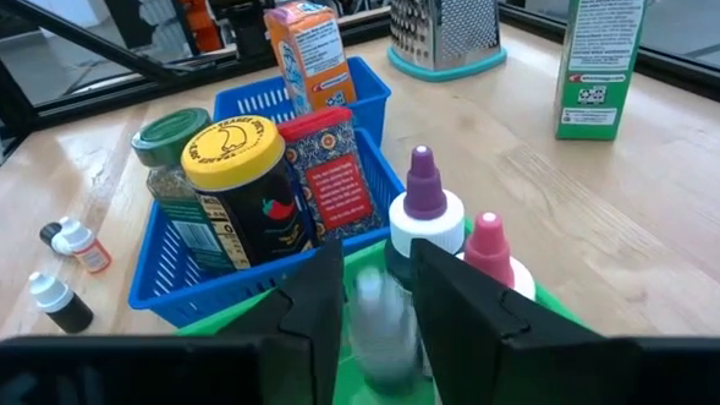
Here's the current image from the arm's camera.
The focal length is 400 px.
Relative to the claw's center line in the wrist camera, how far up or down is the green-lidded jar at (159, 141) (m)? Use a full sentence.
In the end effector frame, the vertical misalignment between the approach axis and the green-lidded jar at (159, 141) is 0.007 m up.
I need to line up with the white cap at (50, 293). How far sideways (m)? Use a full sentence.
The lateral move that lines the hand up with the white cap at (50, 293) is 0.185 m left.
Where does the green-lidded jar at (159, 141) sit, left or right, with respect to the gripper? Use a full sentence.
Compared with the jaws, the green-lidded jar at (159, 141) is off to the left.
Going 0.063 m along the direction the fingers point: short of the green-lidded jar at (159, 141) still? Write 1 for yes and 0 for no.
1
